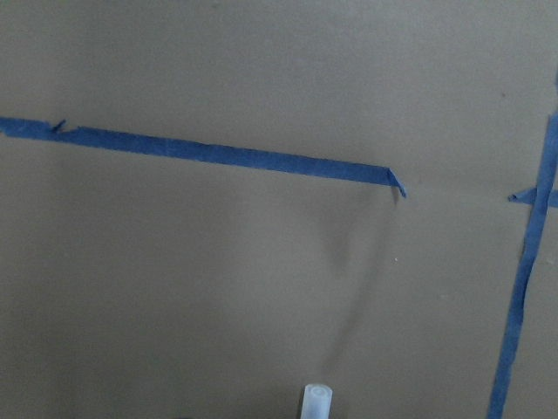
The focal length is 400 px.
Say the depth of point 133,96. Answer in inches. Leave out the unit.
8.3
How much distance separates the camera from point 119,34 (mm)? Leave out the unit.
207
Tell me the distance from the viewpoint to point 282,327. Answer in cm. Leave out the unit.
22.9
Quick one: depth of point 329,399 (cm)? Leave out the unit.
22.5
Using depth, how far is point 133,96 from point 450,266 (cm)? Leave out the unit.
19.7
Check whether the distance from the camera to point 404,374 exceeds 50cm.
no
